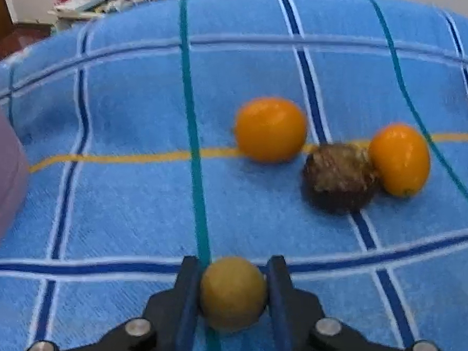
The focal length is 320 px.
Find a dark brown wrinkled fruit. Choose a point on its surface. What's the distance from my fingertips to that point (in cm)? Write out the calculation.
Where the fingertips would meet: pixel (232, 269), depth ≈ 13.1 cm
Dark brown wrinkled fruit: pixel (339, 176), depth ≈ 14.9 cm
Ahead = object depth - fingertip depth = 14.9 - 13.1 = 1.8 cm
Right of the fingertips ≈ 5.2 cm
Down from the fingertips ≈ -3.9 cm
Distance = √(ahead² + right² + down²) = √(1.8² + 5.2² + (-3.9)²) = 6.7 cm
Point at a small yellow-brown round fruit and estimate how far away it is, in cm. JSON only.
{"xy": [233, 300], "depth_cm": 10.2}
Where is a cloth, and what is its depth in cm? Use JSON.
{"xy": [116, 119], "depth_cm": 20.1}
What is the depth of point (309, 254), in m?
0.142
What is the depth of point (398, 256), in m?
0.138
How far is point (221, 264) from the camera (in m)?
0.110
